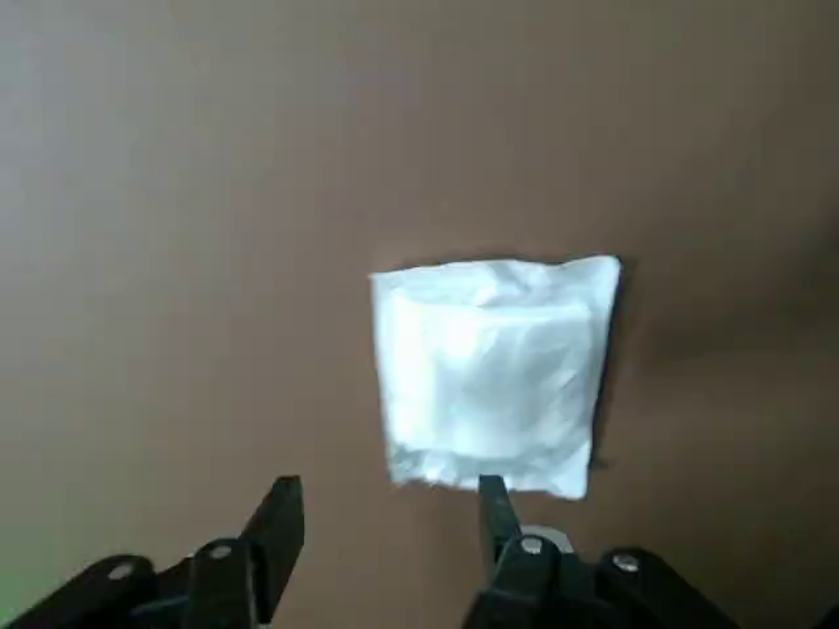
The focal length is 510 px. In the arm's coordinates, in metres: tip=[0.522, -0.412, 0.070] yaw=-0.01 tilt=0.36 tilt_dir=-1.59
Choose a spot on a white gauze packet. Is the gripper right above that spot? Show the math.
White gauze packet: pixel (490, 347)
Going straight down, the gripper lands at: (400, 391)
Error right in the picture ~ 0.035 m
Error up in the picture ~ 0.022 m
Picture right, in the arm's axes = (cos(yaw), sin(yaw)) = (cos(-0.01), sin(-0.01)) = (1.000, -0.010)
Picture up, in the arm's axes = (-sin(yaw), cos(yaw)) = (0.010, 1.000)
Move = error right * picture right + error up * picture up = 0.035 * (1.000, -0.010) + 0.022 * (0.010, 1.000) = (0.035, 0.022) m
New position = tip + move = (0.522, -0.412) + (0.035, 0.022) = (0.557, -0.390) m
Distance to move = sqrt(0.035**2 + 0.022**2) = 0.041 m
Lined up (within 0.02 m)? 0.041 >= 0.02, so no
